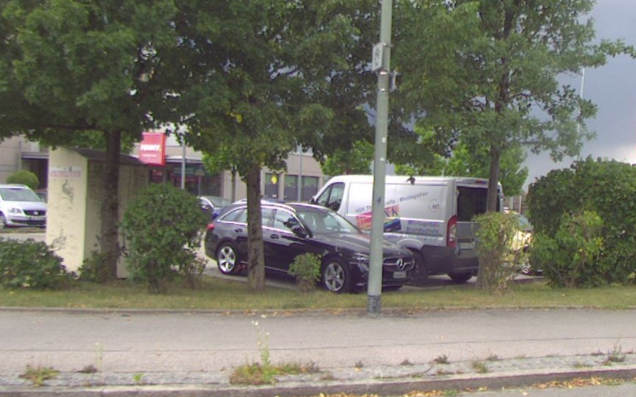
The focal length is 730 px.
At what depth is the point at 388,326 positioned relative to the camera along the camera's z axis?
7.77m

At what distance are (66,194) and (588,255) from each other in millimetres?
8391

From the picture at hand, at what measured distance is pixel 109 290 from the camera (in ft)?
31.2

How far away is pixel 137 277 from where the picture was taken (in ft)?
31.7

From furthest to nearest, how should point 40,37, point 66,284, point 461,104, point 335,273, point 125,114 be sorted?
point 335,273
point 461,104
point 125,114
point 66,284
point 40,37

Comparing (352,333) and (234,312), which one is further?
(234,312)

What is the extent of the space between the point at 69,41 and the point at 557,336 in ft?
19.0

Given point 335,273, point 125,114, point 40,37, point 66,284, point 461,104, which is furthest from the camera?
point 335,273

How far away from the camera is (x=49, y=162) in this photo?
12401 millimetres

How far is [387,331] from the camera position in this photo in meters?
7.54

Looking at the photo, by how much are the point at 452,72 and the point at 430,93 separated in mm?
944

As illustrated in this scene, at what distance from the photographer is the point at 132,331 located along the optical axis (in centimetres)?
716

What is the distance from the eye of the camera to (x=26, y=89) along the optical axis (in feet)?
26.9

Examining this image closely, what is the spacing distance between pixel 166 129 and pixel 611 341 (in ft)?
19.9

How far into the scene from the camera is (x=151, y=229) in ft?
30.6

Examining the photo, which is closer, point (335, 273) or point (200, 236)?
point (200, 236)

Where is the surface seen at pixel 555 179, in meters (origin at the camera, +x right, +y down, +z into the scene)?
(4.46, -0.34, 13.58)

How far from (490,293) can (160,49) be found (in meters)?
5.58

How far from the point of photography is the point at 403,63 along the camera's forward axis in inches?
424

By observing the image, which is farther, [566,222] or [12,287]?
[566,222]

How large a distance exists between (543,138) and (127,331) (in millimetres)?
7680

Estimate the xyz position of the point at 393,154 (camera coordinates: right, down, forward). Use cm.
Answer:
(112, -63, 1075)

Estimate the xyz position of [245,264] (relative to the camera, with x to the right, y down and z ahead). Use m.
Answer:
(-1.13, 1.00, 11.67)
